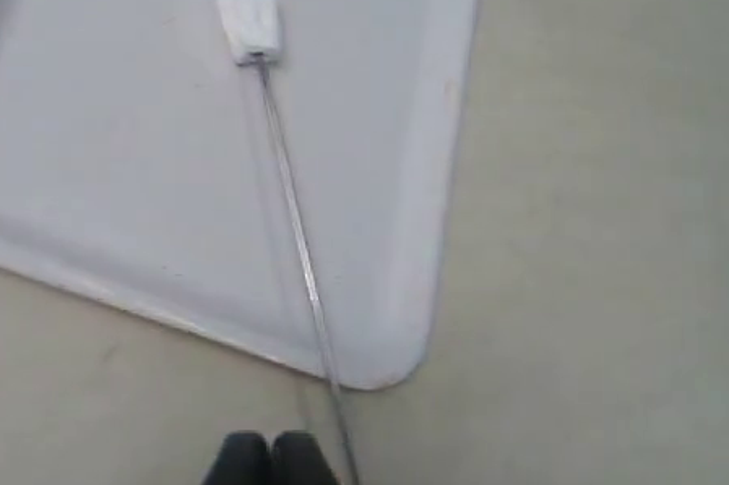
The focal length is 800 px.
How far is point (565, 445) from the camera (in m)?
0.35
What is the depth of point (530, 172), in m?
0.38
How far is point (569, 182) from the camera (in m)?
0.39
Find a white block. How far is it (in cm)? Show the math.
Pixel: (250, 17)
Endpoints: (223, 25), (278, 18)
Span in the image = √((278 - 223)² + (25 - 18)²) = 55 px
Real span ≈ 2.1 cm
Distance = focal length × real span / span in the image = 800 × 2.1 / 55 = 30.5 cm
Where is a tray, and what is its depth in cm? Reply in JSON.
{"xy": [83, 141], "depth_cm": 25.4}
